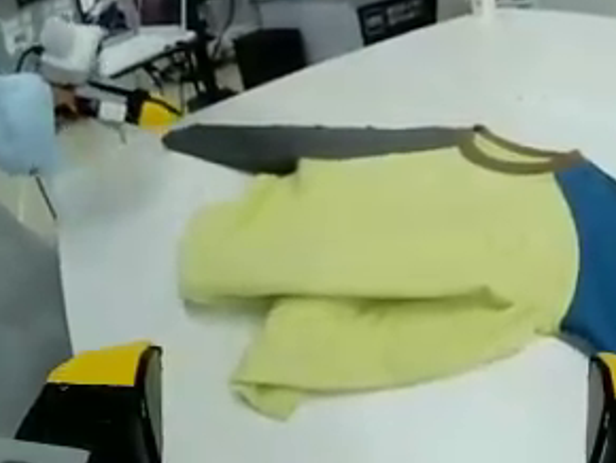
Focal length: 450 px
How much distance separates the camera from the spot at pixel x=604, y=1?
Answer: 188.3 centimeters.
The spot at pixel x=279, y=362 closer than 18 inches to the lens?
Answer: Yes.
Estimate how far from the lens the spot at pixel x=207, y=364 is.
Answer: 30.0 centimeters.
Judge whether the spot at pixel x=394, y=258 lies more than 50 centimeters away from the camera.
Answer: No.
